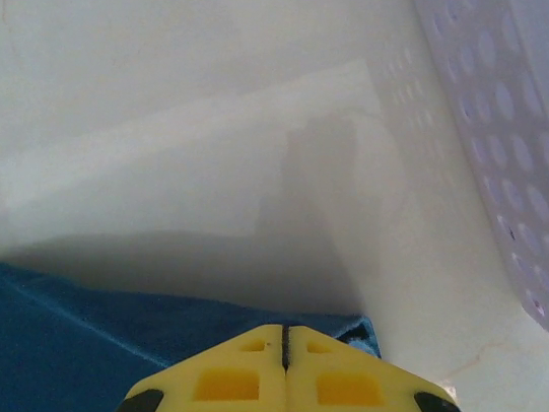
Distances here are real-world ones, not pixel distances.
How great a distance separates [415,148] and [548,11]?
0.220 feet

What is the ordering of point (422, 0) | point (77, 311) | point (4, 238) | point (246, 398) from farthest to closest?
point (4, 238)
point (77, 311)
point (422, 0)
point (246, 398)

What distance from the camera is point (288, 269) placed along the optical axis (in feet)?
0.554

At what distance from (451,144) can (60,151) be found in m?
0.162

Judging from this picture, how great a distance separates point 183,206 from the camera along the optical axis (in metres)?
0.170

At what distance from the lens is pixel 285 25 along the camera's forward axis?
154 mm

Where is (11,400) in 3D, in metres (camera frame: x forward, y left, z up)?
(0.176, 0.115, -0.085)

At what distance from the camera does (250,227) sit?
0.551 feet

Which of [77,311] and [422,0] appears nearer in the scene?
[422,0]

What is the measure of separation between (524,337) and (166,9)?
0.197 m

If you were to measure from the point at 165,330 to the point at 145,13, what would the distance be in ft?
0.416

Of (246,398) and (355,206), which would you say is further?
(355,206)

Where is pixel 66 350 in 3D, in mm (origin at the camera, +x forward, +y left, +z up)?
(171, 89, -62)

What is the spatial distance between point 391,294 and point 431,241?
28mm

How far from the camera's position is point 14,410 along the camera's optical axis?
17.6 centimetres

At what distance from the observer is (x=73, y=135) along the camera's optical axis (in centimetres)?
17.0

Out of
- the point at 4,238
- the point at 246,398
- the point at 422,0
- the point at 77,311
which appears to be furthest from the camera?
the point at 4,238

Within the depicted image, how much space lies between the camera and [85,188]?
6.83 inches

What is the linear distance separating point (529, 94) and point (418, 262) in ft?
0.295

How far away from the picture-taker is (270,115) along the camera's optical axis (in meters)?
0.160

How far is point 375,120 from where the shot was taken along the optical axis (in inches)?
6.11

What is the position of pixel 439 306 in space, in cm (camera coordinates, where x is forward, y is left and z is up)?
(16.4, -6.9, -4.2)

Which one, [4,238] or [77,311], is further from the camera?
[4,238]
